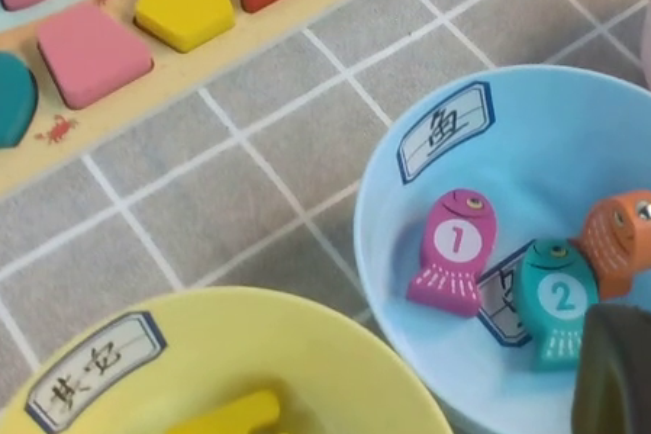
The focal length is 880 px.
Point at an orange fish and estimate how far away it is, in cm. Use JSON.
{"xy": [624, 234], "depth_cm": 25.9}
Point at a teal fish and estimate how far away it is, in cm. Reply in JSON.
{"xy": [553, 298], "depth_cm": 27.2}
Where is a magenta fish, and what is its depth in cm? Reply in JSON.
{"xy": [450, 251], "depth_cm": 27.6}
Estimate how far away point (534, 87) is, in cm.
27.9
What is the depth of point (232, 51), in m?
0.33
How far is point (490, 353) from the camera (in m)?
0.28
